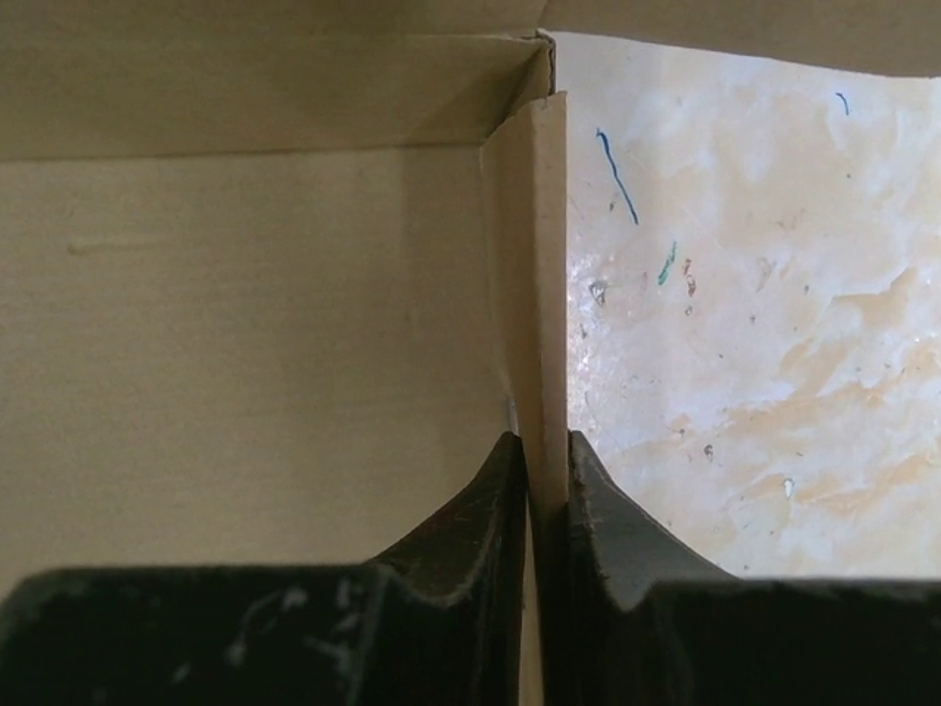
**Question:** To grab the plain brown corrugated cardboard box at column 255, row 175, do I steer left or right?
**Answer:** I'd say left.

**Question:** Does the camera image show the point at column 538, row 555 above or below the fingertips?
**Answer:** In the camera image, the point at column 538, row 555 is below the fingertips.

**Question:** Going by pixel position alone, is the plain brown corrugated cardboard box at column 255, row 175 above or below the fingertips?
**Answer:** In the photo, the plain brown corrugated cardboard box at column 255, row 175 is above the fingertips.

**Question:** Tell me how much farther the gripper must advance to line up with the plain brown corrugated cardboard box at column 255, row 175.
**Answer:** Roughly 3.9 centimetres.

